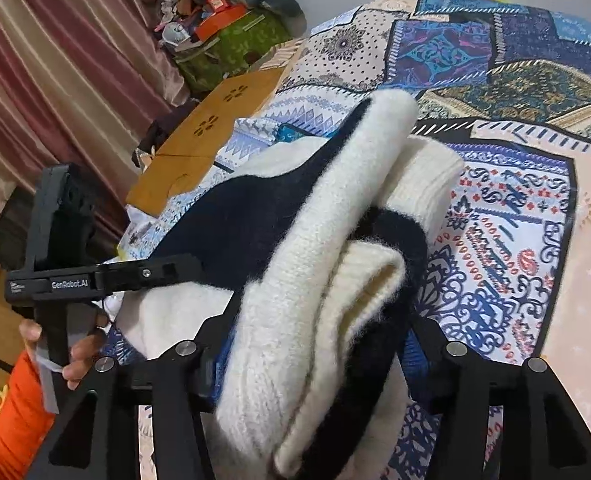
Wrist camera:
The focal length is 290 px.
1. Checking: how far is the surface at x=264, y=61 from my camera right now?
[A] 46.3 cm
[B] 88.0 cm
[B] 88.0 cm
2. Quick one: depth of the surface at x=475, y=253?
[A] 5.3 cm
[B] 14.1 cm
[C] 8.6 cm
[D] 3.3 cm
[B] 14.1 cm
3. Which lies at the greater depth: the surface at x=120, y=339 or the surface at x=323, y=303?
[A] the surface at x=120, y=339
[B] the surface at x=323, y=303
[A] the surface at x=120, y=339
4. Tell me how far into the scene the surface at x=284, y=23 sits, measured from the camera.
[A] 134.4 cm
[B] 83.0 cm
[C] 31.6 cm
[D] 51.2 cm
[A] 134.4 cm
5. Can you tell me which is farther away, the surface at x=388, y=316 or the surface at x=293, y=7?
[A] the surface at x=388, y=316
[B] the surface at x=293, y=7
[B] the surface at x=293, y=7
